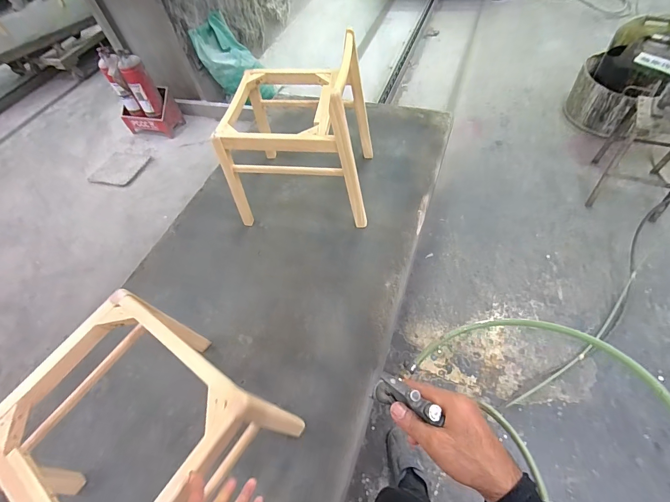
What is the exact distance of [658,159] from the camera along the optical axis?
1783mm

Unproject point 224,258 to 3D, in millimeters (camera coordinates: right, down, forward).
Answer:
(-428, 30, 1330)

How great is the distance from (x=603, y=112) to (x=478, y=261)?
3.810 feet

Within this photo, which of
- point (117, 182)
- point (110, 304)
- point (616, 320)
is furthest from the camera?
point (117, 182)

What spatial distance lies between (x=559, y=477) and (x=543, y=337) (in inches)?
19.19

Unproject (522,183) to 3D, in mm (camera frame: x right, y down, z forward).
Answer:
(1048, -375, 1910)

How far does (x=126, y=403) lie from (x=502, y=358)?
1374mm

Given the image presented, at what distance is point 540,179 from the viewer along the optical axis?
193.1 centimetres

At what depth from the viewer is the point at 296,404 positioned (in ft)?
3.28

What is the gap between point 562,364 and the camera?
1.32 m

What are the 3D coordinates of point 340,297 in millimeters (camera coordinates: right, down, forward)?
(21, 165, 1204)

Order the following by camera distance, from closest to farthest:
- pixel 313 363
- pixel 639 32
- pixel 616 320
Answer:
pixel 313 363, pixel 616 320, pixel 639 32

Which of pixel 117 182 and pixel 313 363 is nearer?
pixel 313 363

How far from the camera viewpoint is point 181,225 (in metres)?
1.45

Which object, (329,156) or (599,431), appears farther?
(329,156)

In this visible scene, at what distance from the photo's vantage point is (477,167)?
2.00m

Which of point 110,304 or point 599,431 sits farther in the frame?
point 599,431

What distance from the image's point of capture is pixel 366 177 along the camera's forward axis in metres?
1.55

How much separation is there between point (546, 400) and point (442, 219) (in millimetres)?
919

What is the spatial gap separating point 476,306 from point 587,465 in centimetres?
63.9

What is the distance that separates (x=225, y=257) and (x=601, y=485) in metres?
1.51

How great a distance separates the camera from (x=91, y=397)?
1054 millimetres

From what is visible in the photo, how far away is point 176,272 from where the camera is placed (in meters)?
1.31
